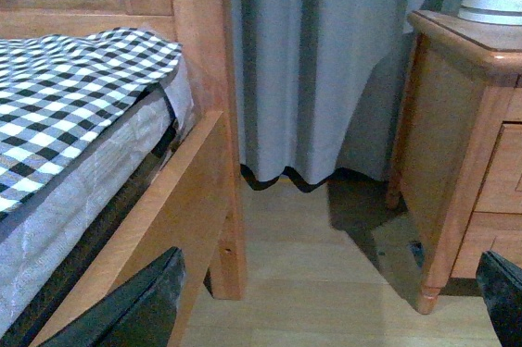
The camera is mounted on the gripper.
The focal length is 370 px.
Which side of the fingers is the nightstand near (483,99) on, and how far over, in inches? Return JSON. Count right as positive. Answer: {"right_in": 9}
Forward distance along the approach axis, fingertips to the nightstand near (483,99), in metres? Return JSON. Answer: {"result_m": 0.37}
